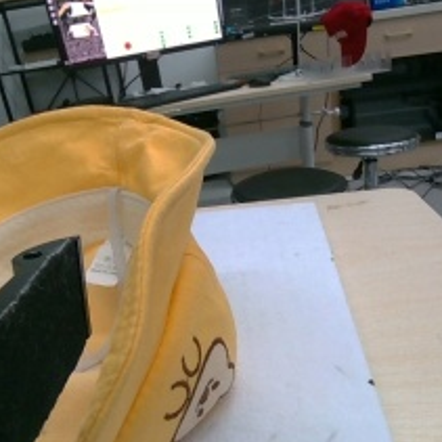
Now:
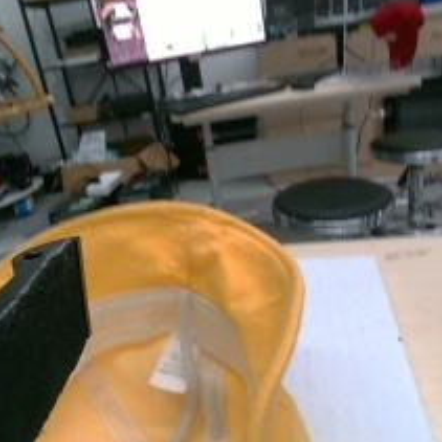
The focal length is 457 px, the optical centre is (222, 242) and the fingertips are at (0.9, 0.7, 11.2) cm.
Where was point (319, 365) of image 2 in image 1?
[254, 281]
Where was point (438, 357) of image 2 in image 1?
[371, 276]
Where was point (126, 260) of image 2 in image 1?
[57, 164]
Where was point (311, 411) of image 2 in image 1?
[243, 314]
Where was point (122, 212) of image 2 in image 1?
[53, 116]
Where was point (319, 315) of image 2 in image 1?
[258, 245]
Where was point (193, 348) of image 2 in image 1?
[125, 250]
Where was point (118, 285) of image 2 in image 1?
[51, 191]
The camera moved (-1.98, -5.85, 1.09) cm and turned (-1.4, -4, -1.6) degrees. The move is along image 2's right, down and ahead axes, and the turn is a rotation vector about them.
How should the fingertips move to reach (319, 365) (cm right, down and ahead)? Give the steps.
Same point in image 1: (254, 281)
Lens distortion: small
Corrected for the turn = (254, 281) rotated by (1.4, 4, 1.6) degrees = (285, 271)
Parallax in y = 271 - 365 = -94 px
Pixels from centre = 271 - 242 = 29 px
Depth = (focal length · move down - pixels from centre · move ahead) / parallax = (457 · (-5.85) - 29 · 1.09) / (-94) = (-2673.45 - 31.61) / (-94) = -2705.06 / (-94) = 28.8 cm
Right of the camera = (x - centre x) · depth / focal length = (319 - 222) · 28.8 / 457 = 6.1 cm
Down from the camera = (y - centre y) · depth / focal length = (365 - 242) · 28.8 / 457 = 7.8 cm
Offset = (right, down, depth) - fingertips = (6.1, 7.8, 28.8) - (0.9, 0.7, 11.2) = (5.2, 7.1, 17.6) cm
Is that point where the fingertips would close? no
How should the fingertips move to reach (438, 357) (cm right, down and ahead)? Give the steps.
Same point in image 1: (371, 276)
Lens distortion: small
Corrected for the turn = (371, 276) rotated by (1.4, 4, 1.6) degrees = (406, 270)
Parallax in y = 270 - 357 = -87 px
Pixels from centre = 270 - 242 = 28 px
Depth = (focal length · move down - pixels from centre · move ahead) / parallax = (457 · (-5.85) - 28 · 1.09) / (-87) = (-2673.45 - 30.52) / (-87) = -2703.97 / (-87) = 31.1 cm
Right of the camera ≈ 14.8 cm
Down from the camera ≈ 7.9 cm
Offset = (right, down, depth) - fingertips = (14.8, 7.9, 31.1) - (0.9, 0.7, 11.2) = (13.9, 7.2, 19.9) cm
Is that point where the fingertips would close? no
